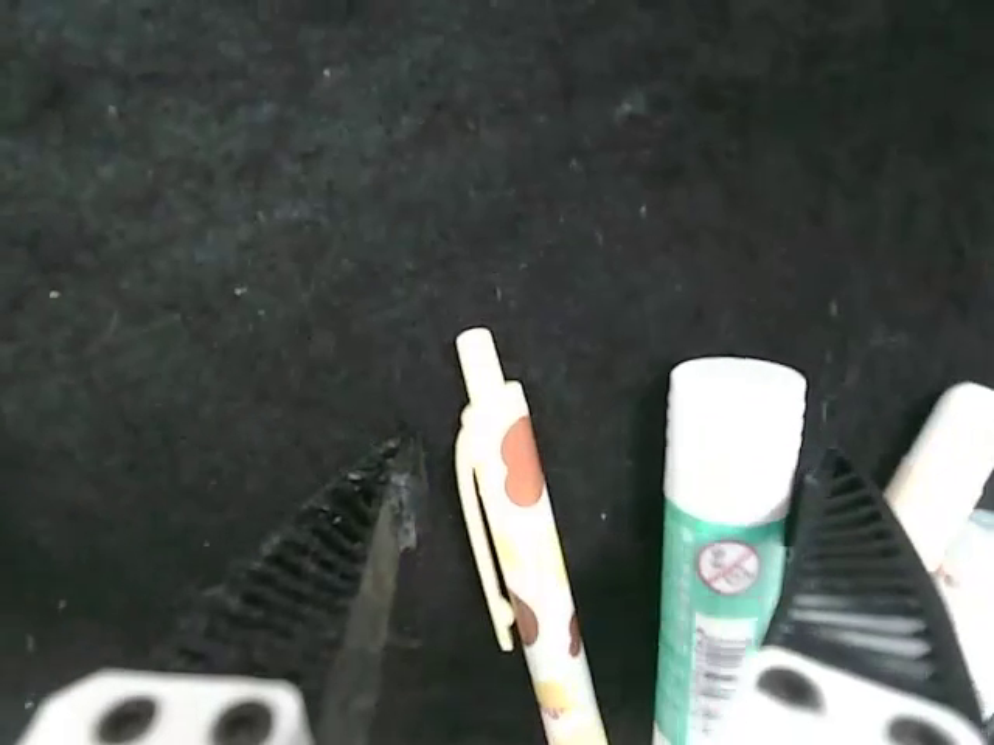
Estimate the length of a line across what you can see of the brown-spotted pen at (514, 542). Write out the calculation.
Real size ≈ 1.6 cm
Edges: (473, 552), (556, 532)
Size in pixels = √((556 − 473)² + (552 − 532)²) = 85 px
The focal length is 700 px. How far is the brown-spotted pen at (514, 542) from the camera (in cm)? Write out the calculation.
Depth = focal length × real size ÷ size in pixels = 700 × 1.6 ÷ 85 = 13.2 cm
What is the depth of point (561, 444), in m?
0.12
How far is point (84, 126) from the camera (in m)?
0.10
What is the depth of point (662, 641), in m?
0.13
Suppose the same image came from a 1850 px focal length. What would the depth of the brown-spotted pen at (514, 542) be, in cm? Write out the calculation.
Depth = focal length × real size ÷ size in pixels = 1850 × 1.6 ÷ 85 = 34.8 cm
